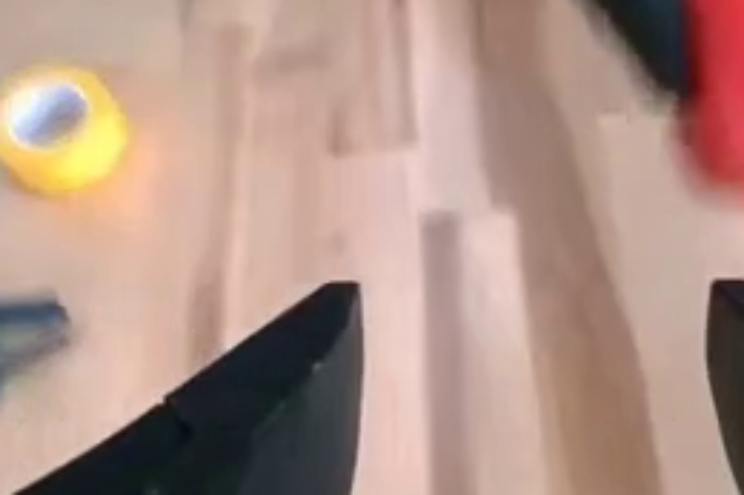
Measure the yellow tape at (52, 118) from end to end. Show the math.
Physical span ≈ 6.1 cm
Edge pixels: (3, 165), (110, 94)
Span in the image = √((110 − 3)² + (165 − 94)²) = 128 px
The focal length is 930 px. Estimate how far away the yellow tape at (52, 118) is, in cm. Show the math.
Distance from the camera = focal length × physical span / span in the image = 930 × 6.1 / 128 = 44.3 cm
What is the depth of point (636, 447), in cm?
36.2
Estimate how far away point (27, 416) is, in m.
0.39
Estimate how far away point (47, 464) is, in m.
0.38
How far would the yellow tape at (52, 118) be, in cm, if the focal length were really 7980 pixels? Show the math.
Distance from the camera = focal length × physical span / span in the image = 7980 × 6.1 / 128 = 380.3 cm
